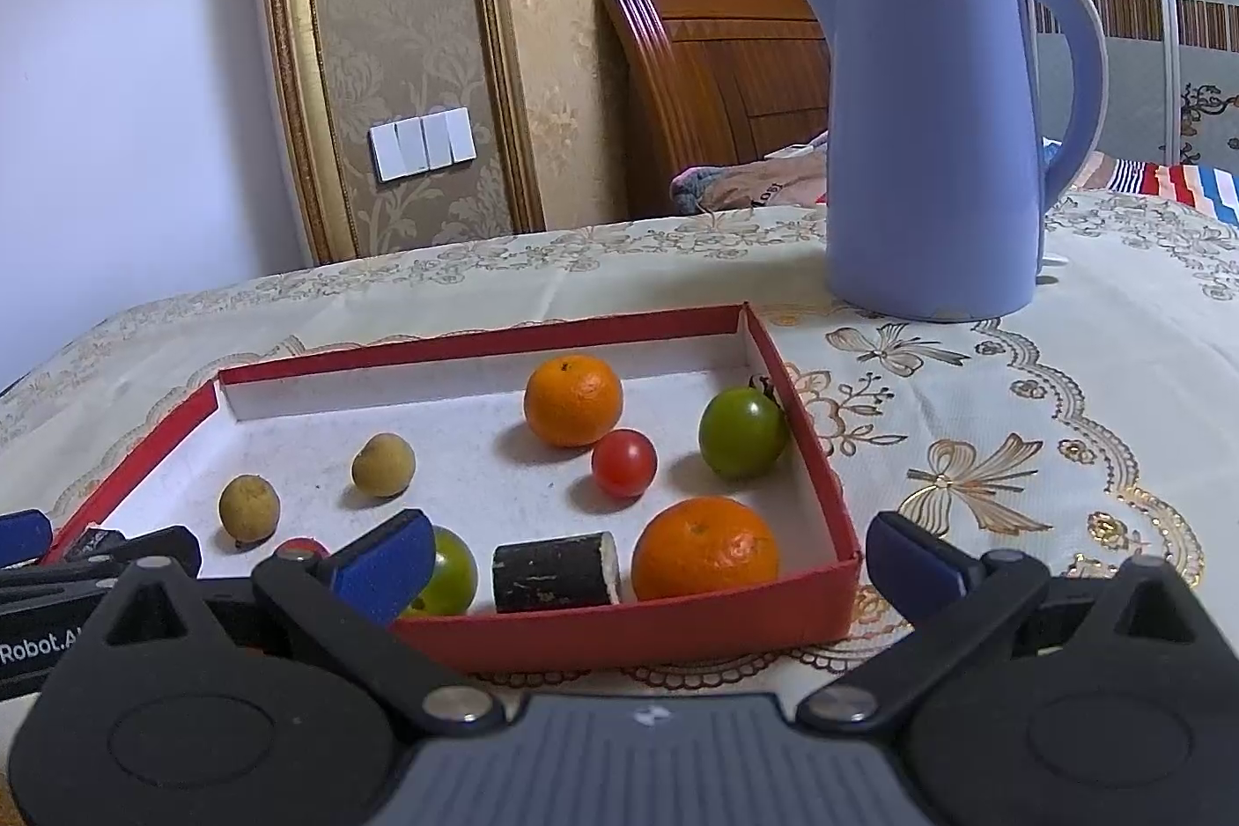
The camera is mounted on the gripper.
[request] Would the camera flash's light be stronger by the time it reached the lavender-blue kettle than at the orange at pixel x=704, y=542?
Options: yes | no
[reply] no
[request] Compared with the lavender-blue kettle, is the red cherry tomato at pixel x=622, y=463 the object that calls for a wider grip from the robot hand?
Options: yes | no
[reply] no
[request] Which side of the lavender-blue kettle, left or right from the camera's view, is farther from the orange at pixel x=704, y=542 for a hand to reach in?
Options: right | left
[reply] right
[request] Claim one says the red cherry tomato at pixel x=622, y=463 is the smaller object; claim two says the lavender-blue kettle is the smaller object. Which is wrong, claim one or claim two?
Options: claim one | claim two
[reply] claim two
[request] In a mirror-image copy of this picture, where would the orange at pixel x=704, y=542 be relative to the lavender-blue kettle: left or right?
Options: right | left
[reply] right
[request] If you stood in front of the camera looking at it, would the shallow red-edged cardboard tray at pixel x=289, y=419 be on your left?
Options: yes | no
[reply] no
